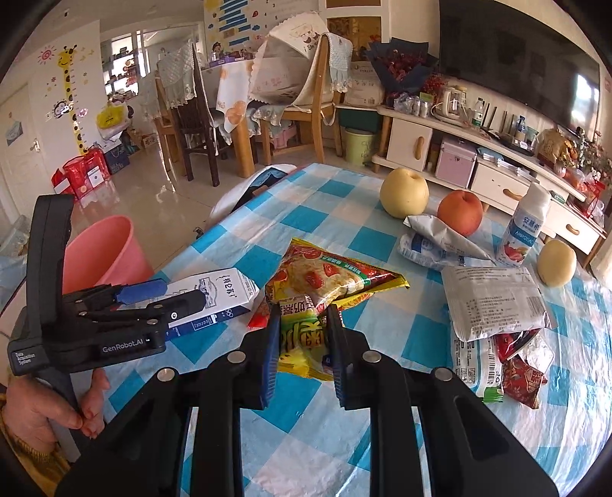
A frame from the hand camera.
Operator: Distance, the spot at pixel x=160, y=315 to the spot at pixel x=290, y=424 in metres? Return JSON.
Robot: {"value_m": 0.136}
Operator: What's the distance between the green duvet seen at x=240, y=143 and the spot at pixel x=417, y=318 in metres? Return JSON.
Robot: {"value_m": null}
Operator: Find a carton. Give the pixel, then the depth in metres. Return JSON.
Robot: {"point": [226, 294], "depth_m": 0.225}
